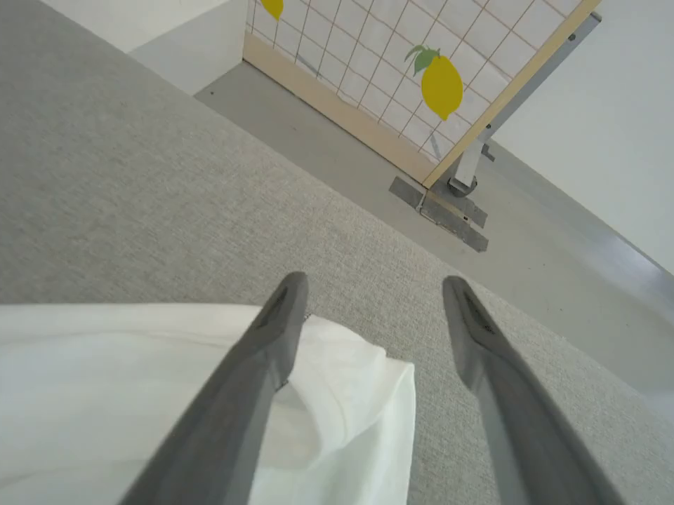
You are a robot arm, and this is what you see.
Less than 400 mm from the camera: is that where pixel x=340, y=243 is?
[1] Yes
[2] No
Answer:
[1] Yes
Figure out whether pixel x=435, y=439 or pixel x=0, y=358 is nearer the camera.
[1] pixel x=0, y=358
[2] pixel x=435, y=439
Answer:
[1] pixel x=0, y=358
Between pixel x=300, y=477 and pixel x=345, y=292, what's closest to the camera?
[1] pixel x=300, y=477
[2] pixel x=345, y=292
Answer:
[1] pixel x=300, y=477
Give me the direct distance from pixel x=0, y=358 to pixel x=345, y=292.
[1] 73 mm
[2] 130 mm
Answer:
[2] 130 mm
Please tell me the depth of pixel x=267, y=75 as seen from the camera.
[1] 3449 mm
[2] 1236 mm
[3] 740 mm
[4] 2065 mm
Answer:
[3] 740 mm
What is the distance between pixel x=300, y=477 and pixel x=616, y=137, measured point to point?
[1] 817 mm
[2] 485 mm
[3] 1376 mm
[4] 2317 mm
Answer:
[1] 817 mm
